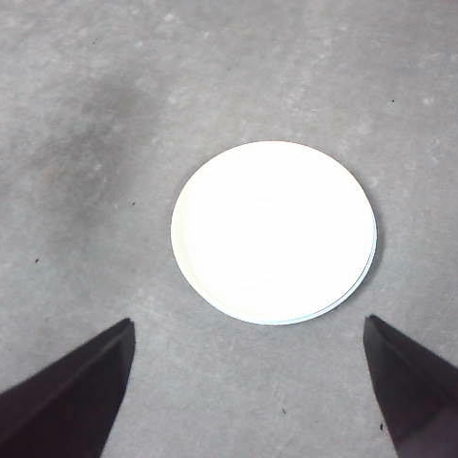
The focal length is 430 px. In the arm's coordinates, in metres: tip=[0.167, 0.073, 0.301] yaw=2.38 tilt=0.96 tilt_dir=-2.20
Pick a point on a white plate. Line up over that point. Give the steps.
White plate: at (274, 229)
Spot straight below the gripper: (309, 450)
Error right in the picture ≈ -0.022 m
Error up in the picture ≈ 0.210 m
Picture right, in the arm's axes = (cos(yaw), sin(yaw)) = (cos(2.38), sin(2.38)) = (-0.724, 0.690)
Picture up, in the arm's axes = (-sin(yaw), cos(yaw)) = (-0.690, -0.724)
Move = error right × picture right + error up × picture up = -0.022 × (-0.724, 0.690) + 0.210 × (-0.690, -0.724) = (-0.129, -0.167) m
New position = tip + move = (0.167, 0.073) + (-0.129, -0.167) = (0.038, -0.094) m
Distance to move = √((-0.129)² + (-0.167)²) = 0.211 m
Lined up to begin with (within 0.02 m)? 0.211 ≥ 0.02, so no
